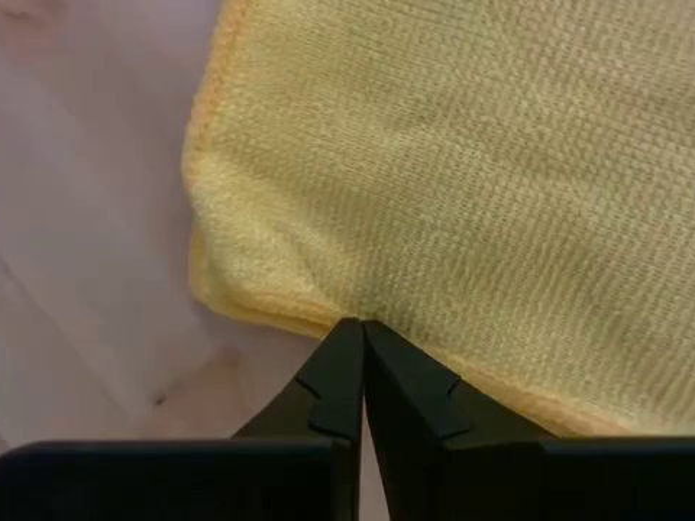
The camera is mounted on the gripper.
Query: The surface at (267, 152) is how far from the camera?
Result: roughly 107 millimetres
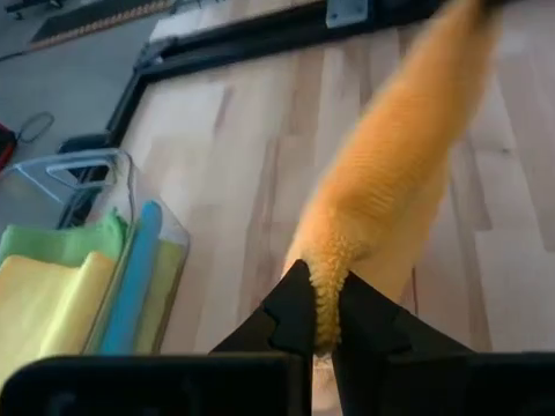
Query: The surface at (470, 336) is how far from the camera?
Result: roughly 241 millimetres
